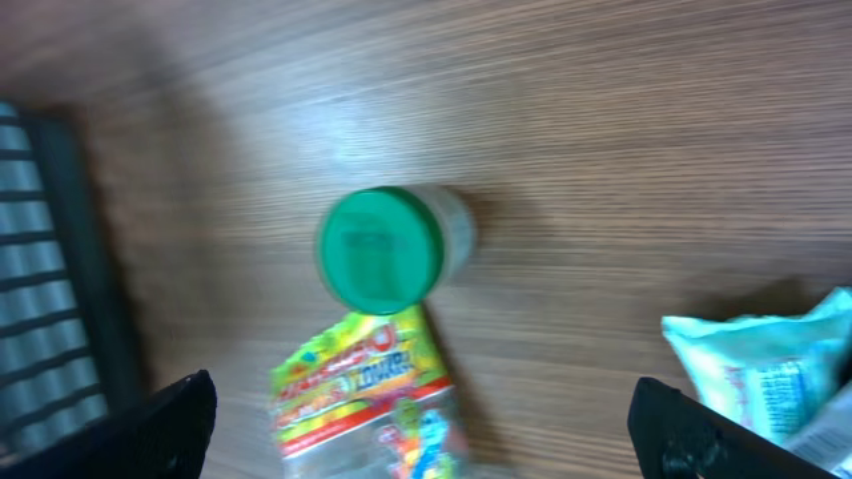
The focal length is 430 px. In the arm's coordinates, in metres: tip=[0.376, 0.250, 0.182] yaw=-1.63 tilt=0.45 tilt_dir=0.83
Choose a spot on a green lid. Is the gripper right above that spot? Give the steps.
Green lid: at (380, 244)
Going straight down, the gripper lands at: (532, 250)
Offset right in the picture ≈ -0.066 m
Offset up in the picture ≈ 0.013 m
Picture right, in the arm's axes = (cos(yaw), sin(yaw)) = (cos(-1.63), sin(-1.63)) = (-0.059, -0.998)
Picture up, in the arm's axes = (-sin(yaw), cos(yaw)) = (0.998, -0.059)
Move = offset right · picture right + offset up · picture up = -0.066 · (-0.059, -0.998) + 0.013 · (0.998, -0.059) = (0.017, 0.065) m
New position = tip + move = (0.376, 0.250) + (0.017, 0.065) = (0.393, 0.315) m
Distance to move = √(0.017² + 0.065²) = 0.067 m
Lined up (within 0.02 m)? 0.067 ≥ 0.02, so no
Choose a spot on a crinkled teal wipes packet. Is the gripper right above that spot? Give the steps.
Crinkled teal wipes packet: at (762, 361)
Going straight down, the gripper lands at: (532, 250)
Offset right in the picture ≈ 0.116 m
Offset up in the picture ≈ -0.039 m
Picture right, in the arm's axes = (cos(yaw), sin(yaw)) = (cos(-1.63), sin(-1.63)) = (-0.059, -0.998)
Picture up, in the arm's axes = (-sin(yaw), cos(yaw)) = (0.998, -0.059)
Move = offset right · picture right + offset up · picture up = 0.116 · (-0.059, -0.998) + (-0.039) · (0.998, -0.059) = (-0.046, -0.113) m
New position = tip + move = (0.376, 0.250) + (-0.046, -0.113) = (0.330, 0.137) m
Distance to move = √((-0.046)² + (-0.113)²) = 0.122 m
Lined up (within 0.02 m)? 0.122 ≥ 0.02, so no
